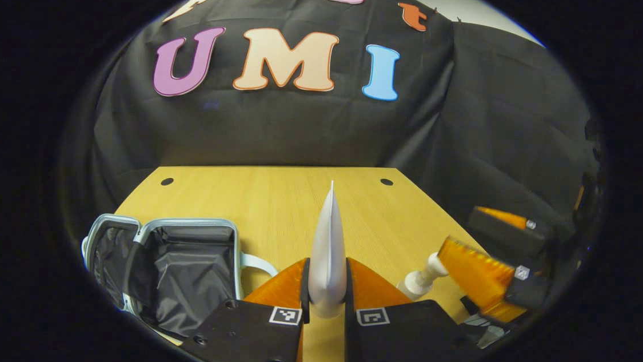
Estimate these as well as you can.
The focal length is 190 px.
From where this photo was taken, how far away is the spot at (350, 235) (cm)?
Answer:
40.5 centimeters
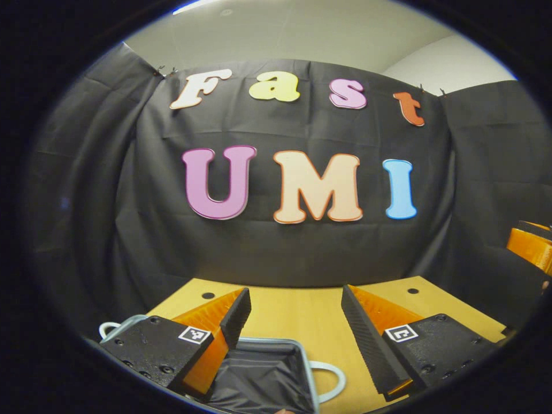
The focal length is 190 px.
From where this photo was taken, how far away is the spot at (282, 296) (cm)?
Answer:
61.3 centimeters
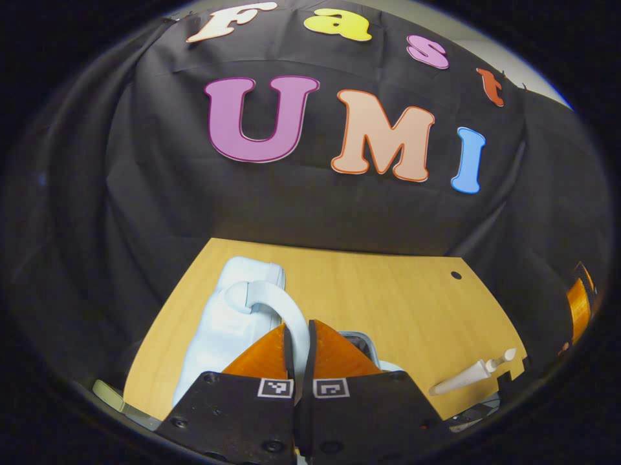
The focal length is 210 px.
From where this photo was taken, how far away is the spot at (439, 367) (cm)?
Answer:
32.2 centimeters
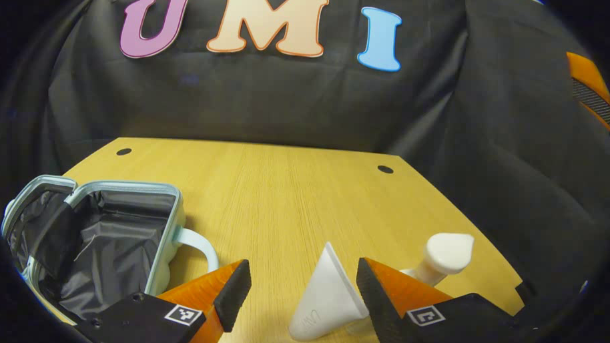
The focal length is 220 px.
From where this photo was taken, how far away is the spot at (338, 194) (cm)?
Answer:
46.4 centimeters
